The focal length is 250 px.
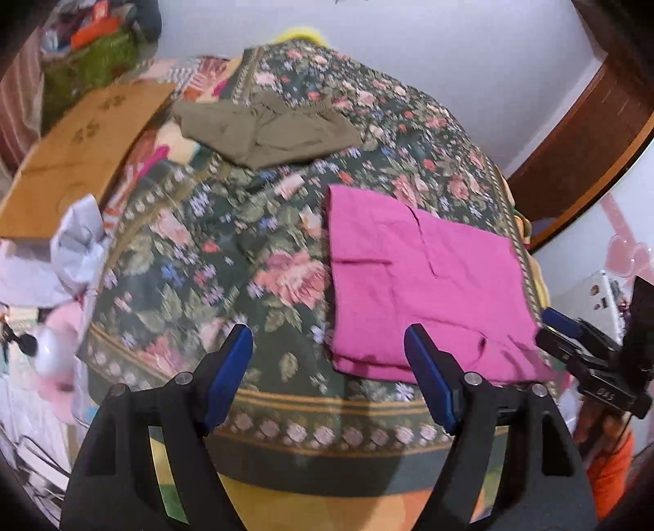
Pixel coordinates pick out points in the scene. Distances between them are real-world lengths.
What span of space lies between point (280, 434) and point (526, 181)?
2602mm

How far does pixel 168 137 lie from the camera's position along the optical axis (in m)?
0.302

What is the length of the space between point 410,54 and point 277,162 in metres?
1.425

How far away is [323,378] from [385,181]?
0.270 metres

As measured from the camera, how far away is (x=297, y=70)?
497mm

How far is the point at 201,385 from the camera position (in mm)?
68

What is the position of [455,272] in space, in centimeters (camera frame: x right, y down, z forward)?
(14.6, 1.1, 26.3)

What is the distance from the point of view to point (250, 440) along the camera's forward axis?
0.123 m

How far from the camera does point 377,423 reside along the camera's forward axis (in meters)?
0.135

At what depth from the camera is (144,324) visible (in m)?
0.183

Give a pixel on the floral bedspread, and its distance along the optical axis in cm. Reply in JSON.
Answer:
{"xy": [229, 253], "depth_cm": 27.8}

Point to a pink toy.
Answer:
[57,339]

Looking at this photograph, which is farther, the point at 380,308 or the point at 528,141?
the point at 528,141

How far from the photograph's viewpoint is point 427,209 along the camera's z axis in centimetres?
34.6

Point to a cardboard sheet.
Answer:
[82, 155]

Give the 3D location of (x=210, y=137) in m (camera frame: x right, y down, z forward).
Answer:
(-0.191, -0.204, 0.338)

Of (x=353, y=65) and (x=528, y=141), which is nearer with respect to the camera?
(x=353, y=65)

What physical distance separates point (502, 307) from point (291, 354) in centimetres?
27.9

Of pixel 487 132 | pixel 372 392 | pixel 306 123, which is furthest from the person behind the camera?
pixel 487 132

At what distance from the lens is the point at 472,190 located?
438 mm
